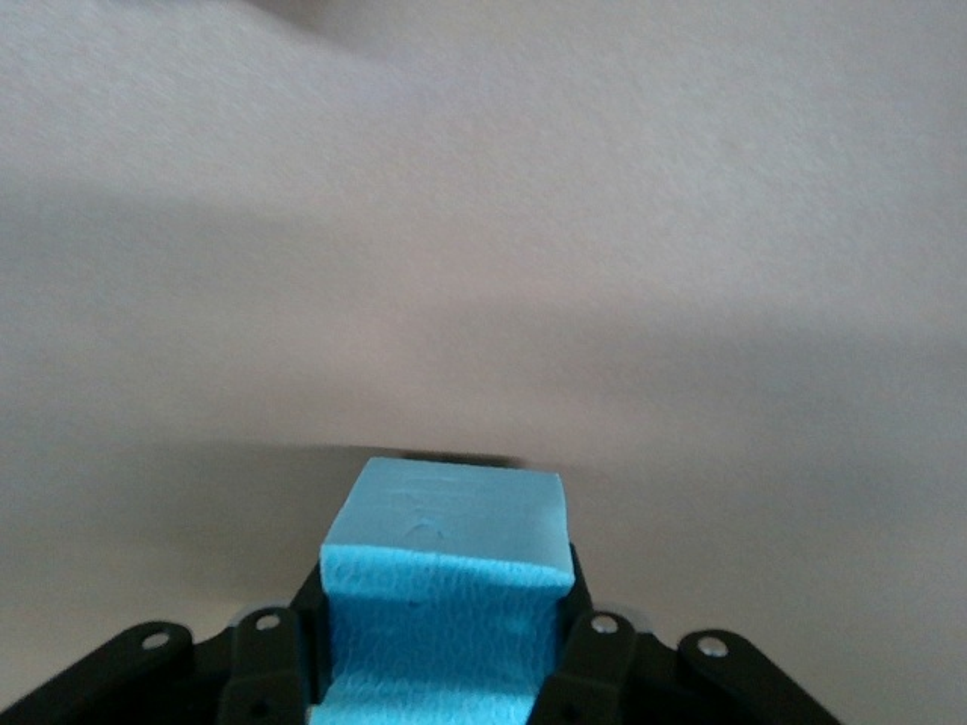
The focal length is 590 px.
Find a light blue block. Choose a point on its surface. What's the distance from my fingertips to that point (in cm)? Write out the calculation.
Where the fingertips would meet: at (451, 590), depth: about 16.4 cm
Light blue block: at (447, 570), depth: about 12.7 cm
Ahead = object depth - fingertip depth = 12.7 - 16.4 = -3.7 cm
Right of the fingertips: about 0.2 cm
Down from the fingertips: about -1.9 cm
Straight-line distance = sqrt(ahead^2 + right^2 + down^2) = sqrt((-3.7)^2 + 0.2^2 + (-1.9)^2) = 4.2 cm
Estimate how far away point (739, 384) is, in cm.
19.5
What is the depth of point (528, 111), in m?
0.167
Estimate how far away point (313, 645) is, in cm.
12.1
